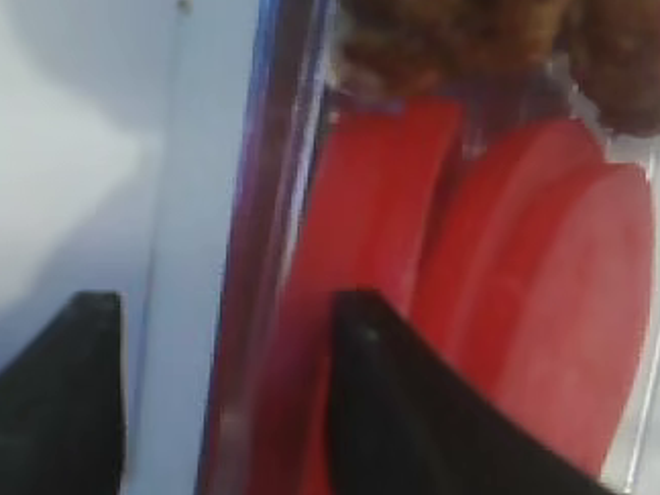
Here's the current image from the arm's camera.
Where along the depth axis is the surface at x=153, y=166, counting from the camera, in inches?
about 7.1 inches

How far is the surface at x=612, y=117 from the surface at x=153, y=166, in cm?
about 8.0 centimetres

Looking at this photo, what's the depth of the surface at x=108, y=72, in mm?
about 175 millimetres

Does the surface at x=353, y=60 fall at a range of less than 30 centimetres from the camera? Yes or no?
yes

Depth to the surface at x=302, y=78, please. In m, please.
about 0.146 metres

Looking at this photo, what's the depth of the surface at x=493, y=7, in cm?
about 12.5 centimetres

